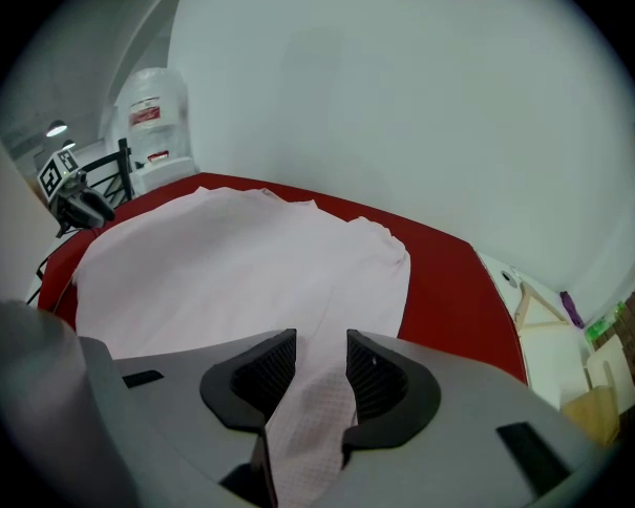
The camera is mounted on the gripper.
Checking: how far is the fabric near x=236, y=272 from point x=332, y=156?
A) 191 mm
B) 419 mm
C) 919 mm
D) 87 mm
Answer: B
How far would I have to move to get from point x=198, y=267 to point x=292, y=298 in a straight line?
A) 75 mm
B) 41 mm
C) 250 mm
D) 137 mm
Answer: D
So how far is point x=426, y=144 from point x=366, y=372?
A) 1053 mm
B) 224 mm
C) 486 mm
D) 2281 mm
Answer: C
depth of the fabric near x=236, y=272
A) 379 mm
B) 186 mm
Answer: B
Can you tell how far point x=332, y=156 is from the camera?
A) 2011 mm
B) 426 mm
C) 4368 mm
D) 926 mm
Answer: B
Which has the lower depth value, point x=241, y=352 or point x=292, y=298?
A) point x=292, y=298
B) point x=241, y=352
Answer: B
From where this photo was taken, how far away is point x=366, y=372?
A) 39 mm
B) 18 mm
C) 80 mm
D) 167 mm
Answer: C
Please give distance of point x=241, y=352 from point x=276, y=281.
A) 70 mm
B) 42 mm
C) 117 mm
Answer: C
